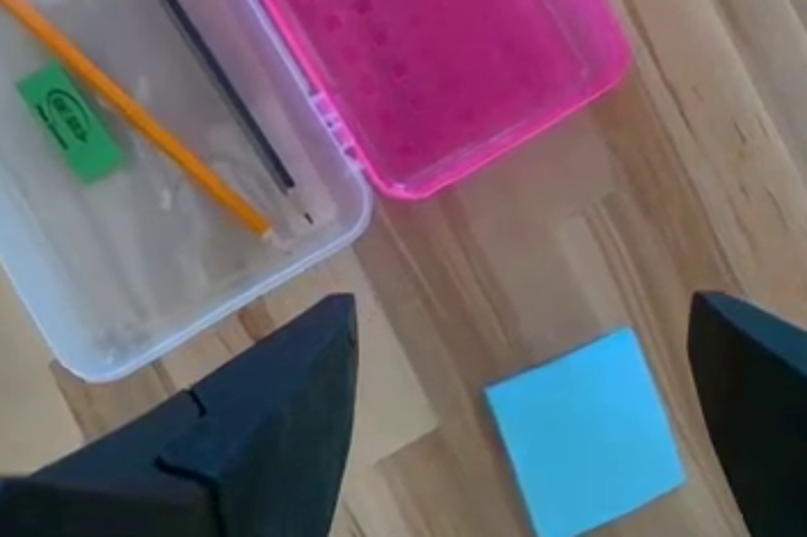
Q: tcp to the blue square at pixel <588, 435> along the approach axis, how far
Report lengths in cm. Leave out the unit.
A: 18.8
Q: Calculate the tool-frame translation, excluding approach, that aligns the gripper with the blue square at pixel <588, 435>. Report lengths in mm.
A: 49 right / 169 down
